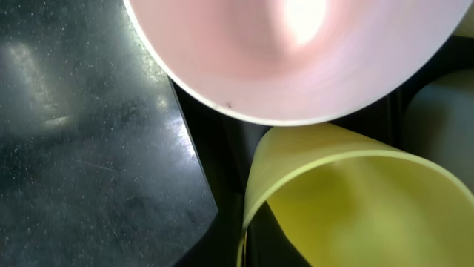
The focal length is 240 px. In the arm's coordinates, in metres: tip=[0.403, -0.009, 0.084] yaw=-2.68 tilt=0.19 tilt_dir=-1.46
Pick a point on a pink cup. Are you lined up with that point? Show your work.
Pink cup: pixel (297, 44)
Spot straight below the gripper: (232, 160)
Offset right in the image ≈ 0.035 m
Offset up in the image ≈ 0.071 m
Image right, in the arm's axes = (cos(yaw), sin(yaw)) = (cos(-2.68), sin(-2.68)) = (-0.895, -0.445)
Image up, in the arm's axes = (-sin(yaw), cos(yaw)) = (0.445, -0.895)
Move = offset right * image right + offset up * image up = 0.035 * (-0.895, -0.445) + 0.071 * (0.445, -0.895) = (0.000, -0.079) m
Target = tip + move = (0.403, -0.009) + (0.000, -0.079) = (0.403, -0.088) m
Length of the move = sqrt(0.000^2 + (-0.079)^2) = 0.079 m
Lined up (within 0.02 m)? 0.079 >= 0.02, so no
